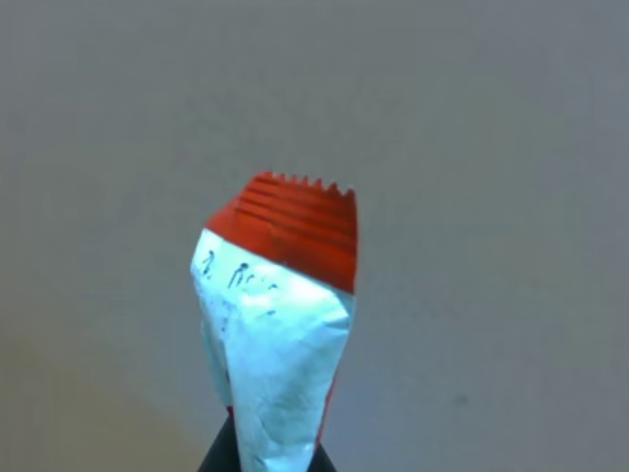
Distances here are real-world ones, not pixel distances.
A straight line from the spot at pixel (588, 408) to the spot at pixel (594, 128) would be 0.114 m long.
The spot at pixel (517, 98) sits 0.179 m from the camera.
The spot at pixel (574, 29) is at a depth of 0.174 m.
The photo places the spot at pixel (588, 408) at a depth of 0.211 m.
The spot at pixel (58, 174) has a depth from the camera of 0.187 m.
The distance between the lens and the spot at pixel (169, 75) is 0.177 m.
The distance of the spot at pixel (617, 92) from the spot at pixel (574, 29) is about 0.026 m.
